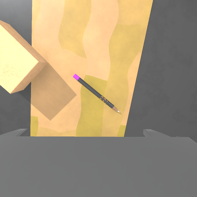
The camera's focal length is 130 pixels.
Q1. Gripper-to-box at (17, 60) alignment offset, please.
1) left 0.139m and down 0.072m
2) right 0.139m and down 0.072m
3) right 0.139m and up 0.072m
4) left 0.139m and up 0.072m
A1. 4)

Q2. From the tips of the fingers, how far forward along the approach axis is the box?
1) 0.308m
2) 0.141m
A2. 2)

Q3. Need the left-right offset of the pencil wrt the fingertips. Report lengths in metres.
A3. right 0.004m

Q4. Tool tip moves 0.087m along its heading. Still short of the pencil afterwards?
1) No
2) Yes
A4. 2)

